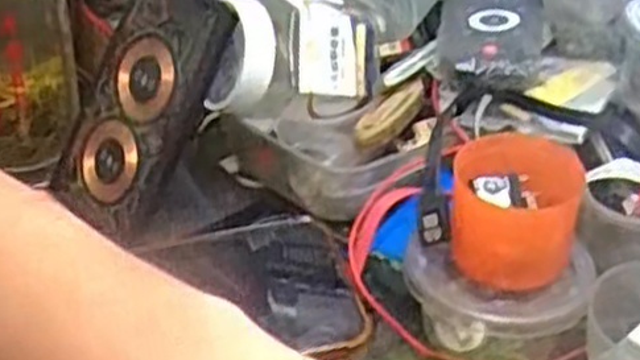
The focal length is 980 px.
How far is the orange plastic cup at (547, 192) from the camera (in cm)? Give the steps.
Opposite edges: (517, 131), (517, 292)
Physical span ≈ 6.8 cm
Span in pixels = 292 − 131 = 161 px
Depth = focal length × physical span ÷ span in pixels = 980 × 6.8 ÷ 161 = 41.4 cm
